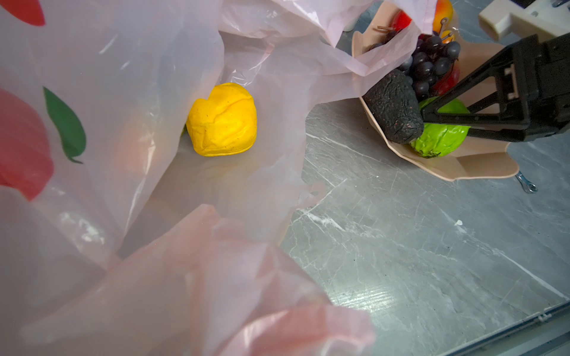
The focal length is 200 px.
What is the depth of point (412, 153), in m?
0.255
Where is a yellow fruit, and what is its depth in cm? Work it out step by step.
Position in the image: (222, 117)
Endpoints: (187, 129), (256, 112)
Size in pixels = sqrt((256 - 187)^2 + (129 - 112)^2) = 71 px
Real size ≈ 7.2 cm
Distance = focal length * real size / size in pixels = 200 * 7.2 / 71 = 20.3 cm
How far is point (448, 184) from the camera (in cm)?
29.3
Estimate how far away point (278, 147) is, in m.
0.260
